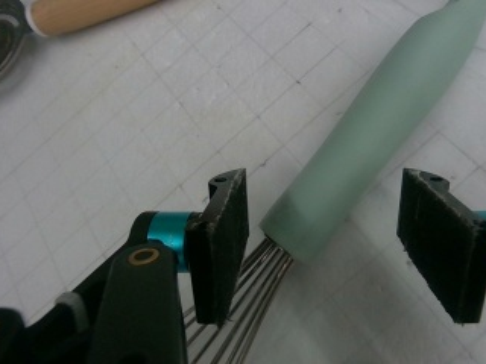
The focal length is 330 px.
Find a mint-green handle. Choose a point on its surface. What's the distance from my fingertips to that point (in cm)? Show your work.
Where the fingertips would meet: pixel (316, 200), depth ≈ 11.2 cm
Mint-green handle: pixel (413, 75), depth ≈ 11.2 cm
Ahead = object depth - fingertip depth = 11.2 - 11.2 = 0.0 cm
Right of the fingertips ≈ 3.3 cm
Down from the fingertips ≈ -4.3 cm
Distance = sqrt(ahead^2 + right^2 + down^2) = sqrt(0.0^2 + 3.3^2 + (-4.3)^2) = 5.4 cm
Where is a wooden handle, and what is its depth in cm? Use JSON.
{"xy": [58, 17], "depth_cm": 17.9}
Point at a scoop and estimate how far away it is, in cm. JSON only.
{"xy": [2, 20], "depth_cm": 20.2}
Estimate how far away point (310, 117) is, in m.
0.141
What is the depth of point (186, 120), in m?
0.158
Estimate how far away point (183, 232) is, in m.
0.074
